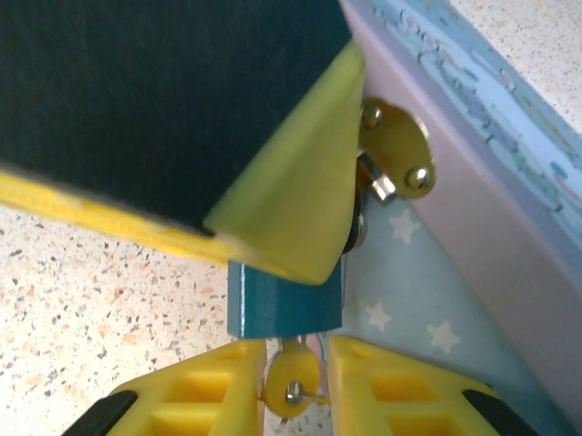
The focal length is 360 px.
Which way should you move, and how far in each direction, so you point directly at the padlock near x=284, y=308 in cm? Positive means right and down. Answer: [0, -3]
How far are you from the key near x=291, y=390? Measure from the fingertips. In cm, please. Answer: 2
